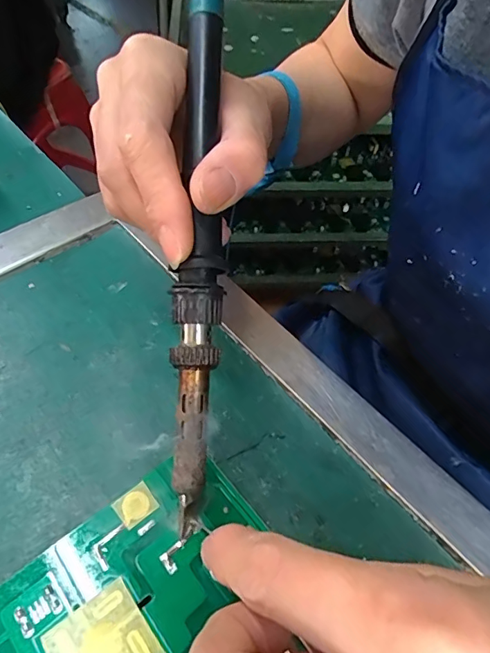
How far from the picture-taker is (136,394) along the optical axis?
0.23 metres

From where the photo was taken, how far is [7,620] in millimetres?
156

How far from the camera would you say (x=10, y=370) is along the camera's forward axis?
23.5 cm

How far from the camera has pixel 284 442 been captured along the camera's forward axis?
0.735 ft

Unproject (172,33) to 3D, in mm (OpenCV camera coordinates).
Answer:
(-146, -590, 908)

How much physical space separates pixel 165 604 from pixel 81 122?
3.892 ft

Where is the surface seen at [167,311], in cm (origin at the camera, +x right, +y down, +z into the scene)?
(-4.4, -0.8, 26.2)

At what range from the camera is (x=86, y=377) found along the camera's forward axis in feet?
0.78

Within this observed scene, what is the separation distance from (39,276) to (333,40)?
28.9 cm

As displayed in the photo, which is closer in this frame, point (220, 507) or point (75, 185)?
point (220, 507)

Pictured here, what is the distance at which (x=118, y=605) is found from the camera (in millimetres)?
162

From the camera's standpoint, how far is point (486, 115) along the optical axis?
154 millimetres

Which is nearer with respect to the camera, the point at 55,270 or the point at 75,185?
the point at 55,270

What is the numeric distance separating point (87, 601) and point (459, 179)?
197mm

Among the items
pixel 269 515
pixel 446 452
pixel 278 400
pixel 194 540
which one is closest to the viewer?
pixel 194 540

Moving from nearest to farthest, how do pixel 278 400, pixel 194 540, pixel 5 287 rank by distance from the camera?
pixel 194 540, pixel 278 400, pixel 5 287

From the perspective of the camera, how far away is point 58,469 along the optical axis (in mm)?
209

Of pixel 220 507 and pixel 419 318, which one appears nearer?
pixel 220 507

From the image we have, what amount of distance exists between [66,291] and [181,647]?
18.4 cm

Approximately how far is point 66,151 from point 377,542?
1.50m

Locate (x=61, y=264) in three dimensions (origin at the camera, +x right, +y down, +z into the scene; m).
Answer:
(-0.111, -0.037, 0.278)

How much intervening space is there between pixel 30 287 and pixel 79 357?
0.196ft

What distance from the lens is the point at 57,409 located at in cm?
22.5
